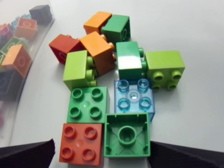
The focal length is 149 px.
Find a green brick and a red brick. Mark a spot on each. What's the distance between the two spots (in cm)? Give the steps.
Green brick: at (126, 135), depth ≈ 10.6 cm
Red brick: at (81, 142), depth ≈ 10.6 cm
Gap in the image plane ≈ 3.3 cm
Depth gap = 10.6 - 10.6 = 0.0 cm
Total distance = √(gap in the image plane² + depth gap²) = √(3.3² + 0.0²) = 3.3 cm
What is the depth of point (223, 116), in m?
0.108
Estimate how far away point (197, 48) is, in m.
0.144
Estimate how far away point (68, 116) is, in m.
0.117
